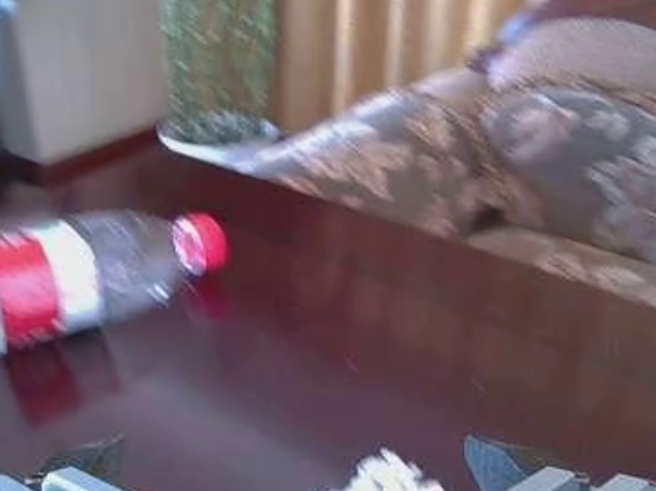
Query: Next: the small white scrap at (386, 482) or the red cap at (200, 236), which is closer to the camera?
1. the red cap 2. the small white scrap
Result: 2
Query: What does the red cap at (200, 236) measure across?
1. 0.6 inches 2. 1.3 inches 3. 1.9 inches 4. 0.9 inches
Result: 2
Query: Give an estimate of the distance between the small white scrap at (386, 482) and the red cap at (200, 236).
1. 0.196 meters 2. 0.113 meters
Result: 1
